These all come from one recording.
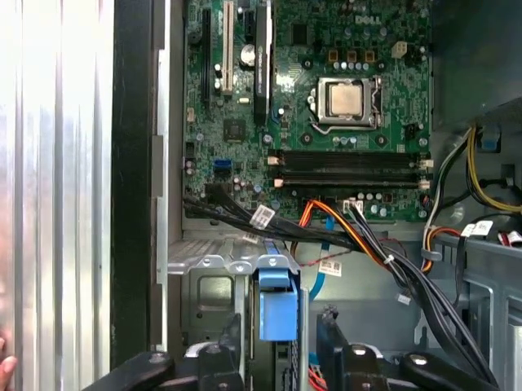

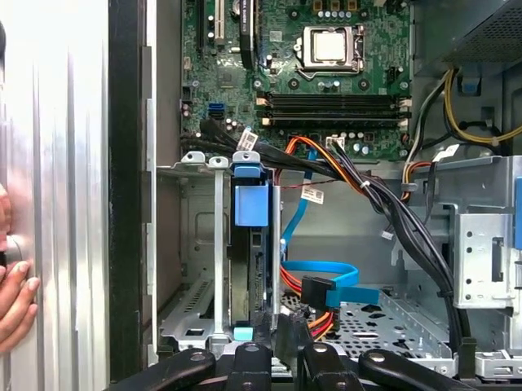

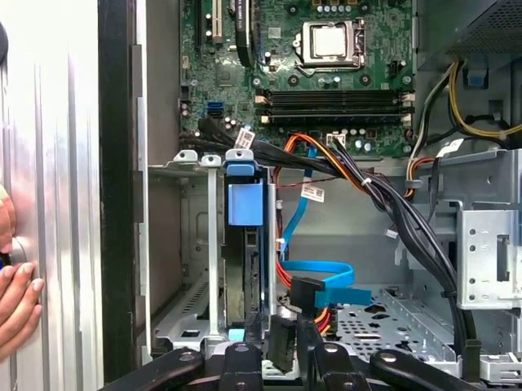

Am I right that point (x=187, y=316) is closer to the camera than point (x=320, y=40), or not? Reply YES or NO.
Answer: YES
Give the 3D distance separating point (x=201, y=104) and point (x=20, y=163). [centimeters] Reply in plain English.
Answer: The vector from point (x=201, y=104) to point (x=20, y=163) has a length of 23 centimetres.
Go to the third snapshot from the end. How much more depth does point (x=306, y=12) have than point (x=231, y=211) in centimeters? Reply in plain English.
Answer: The offset in depth of point (x=306, y=12) relative to point (x=231, y=211) is 6 centimetres.
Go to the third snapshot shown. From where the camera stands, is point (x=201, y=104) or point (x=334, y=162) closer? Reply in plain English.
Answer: The nearer to the camera, of point (x=201, y=104) and point (x=334, y=162), is point (x=334, y=162).
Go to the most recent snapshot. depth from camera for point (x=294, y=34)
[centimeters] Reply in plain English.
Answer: Seen from the camera, point (x=294, y=34) lies at a depth of 34 centimetres.
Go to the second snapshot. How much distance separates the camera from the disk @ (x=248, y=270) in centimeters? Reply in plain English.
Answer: The z-distance from the camera to the disk @ (x=248, y=270) is 21 centimetres.
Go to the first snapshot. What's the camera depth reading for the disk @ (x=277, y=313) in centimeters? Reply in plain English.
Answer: The disk @ (x=277, y=313) has a depth from the camera of 18 centimetres.
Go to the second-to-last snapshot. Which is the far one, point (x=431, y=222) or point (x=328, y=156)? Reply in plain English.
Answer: Comparing point (x=328, y=156) and point (x=431, y=222), the more distant object is point (x=431, y=222).
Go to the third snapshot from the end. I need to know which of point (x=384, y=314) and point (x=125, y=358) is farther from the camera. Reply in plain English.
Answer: Of point (x=384, y=314) and point (x=125, y=358), the more distant from the viewpoint is point (x=384, y=314).
